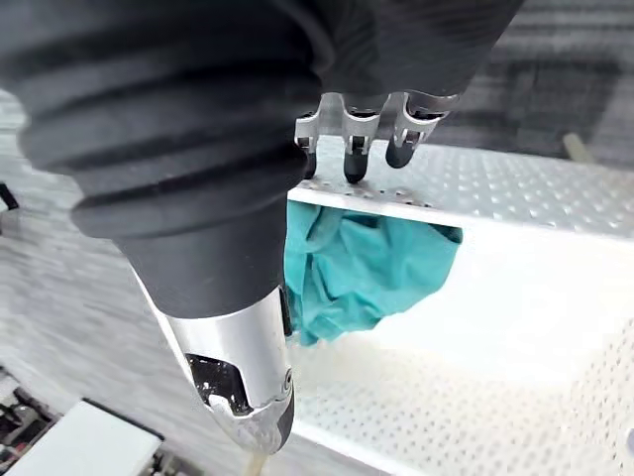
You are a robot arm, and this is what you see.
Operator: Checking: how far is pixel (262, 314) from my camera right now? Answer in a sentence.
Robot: Looking through the camera, pixel (262, 314) is about 0.071 m away.
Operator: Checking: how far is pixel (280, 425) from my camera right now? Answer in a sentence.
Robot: Looking through the camera, pixel (280, 425) is about 0.089 m away.
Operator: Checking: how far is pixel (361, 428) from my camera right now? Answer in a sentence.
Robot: Looking through the camera, pixel (361, 428) is about 0.315 m away.
